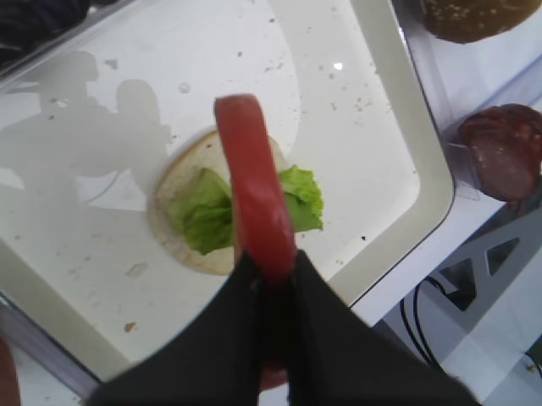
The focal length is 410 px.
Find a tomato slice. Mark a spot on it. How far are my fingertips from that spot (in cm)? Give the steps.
Where the fingertips would meet: pixel (275, 278), depth ≈ 12.1 cm
Tomato slice: pixel (264, 230), depth ≈ 9.8 cm
Ahead = object depth - fingertip depth = 9.8 - 12.1 = -2.3 cm
Right of the fingertips ≈ -0.3 cm
Down from the fingertips ≈ -1.7 cm
Distance = sqrt(ahead^2 + right^2 + down^2) = sqrt((-2.3)^2 + (-0.3)^2 + (-1.7)^2) = 2.9 cm
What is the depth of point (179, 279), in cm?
25.2
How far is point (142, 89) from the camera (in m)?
0.218
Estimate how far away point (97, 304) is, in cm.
23.5
